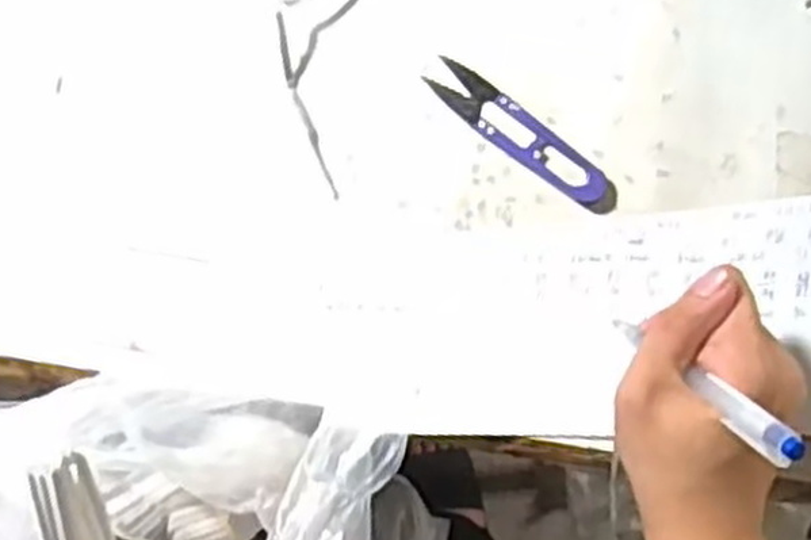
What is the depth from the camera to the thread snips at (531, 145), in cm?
51.4
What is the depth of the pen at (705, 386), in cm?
44.3
